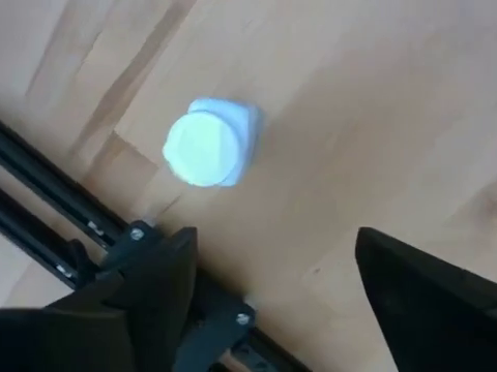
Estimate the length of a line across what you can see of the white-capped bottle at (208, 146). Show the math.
True size ≈ 5.0 cm
Endpoints: (197, 185), (222, 99)
Size in the image = √((222 − 197)² + (185 − 99)²) = 90 px
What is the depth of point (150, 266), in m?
0.077
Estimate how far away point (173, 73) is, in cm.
24.7
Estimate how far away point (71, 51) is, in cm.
25.5
